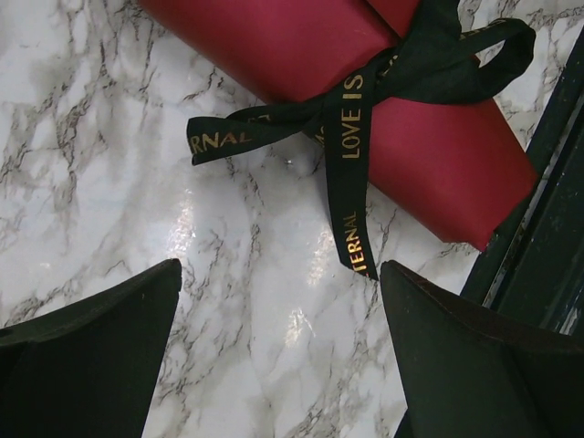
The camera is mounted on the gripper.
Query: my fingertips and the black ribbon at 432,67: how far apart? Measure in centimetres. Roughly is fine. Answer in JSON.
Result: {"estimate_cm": 13}
